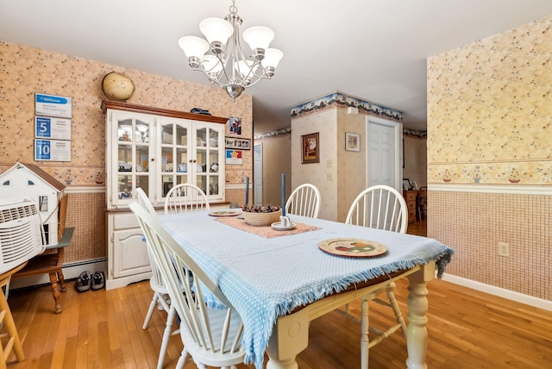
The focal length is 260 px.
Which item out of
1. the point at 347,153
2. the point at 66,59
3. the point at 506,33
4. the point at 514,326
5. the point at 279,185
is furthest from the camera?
the point at 279,185

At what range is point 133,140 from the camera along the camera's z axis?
2.47 meters

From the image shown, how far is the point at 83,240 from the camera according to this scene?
255cm

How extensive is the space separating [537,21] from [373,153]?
2.31 m

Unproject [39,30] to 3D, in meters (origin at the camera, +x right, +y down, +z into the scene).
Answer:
(-1.89, -1.23, 2.06)

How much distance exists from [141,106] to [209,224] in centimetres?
159

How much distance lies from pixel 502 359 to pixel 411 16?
2.25 metres

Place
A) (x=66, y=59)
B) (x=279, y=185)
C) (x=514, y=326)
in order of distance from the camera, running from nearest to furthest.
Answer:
(x=514, y=326) < (x=66, y=59) < (x=279, y=185)

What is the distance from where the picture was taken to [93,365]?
4.46ft

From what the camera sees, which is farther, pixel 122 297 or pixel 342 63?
pixel 342 63

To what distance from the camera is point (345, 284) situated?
2.48ft

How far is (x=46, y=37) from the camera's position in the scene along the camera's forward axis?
216 cm

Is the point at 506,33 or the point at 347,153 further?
the point at 347,153

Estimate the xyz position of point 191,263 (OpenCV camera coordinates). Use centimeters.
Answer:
(-25, 23, 76)

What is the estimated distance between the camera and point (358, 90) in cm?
344

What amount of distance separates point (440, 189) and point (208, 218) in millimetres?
2185

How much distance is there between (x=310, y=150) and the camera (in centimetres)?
389

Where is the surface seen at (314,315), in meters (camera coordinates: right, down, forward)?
(0.11, 0.39, 0.75)

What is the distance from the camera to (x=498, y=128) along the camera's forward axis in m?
2.12

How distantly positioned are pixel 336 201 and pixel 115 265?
2607mm

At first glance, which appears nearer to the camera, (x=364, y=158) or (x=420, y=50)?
(x=420, y=50)

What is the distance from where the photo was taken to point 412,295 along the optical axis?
115 centimetres

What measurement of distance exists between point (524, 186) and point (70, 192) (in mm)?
3952
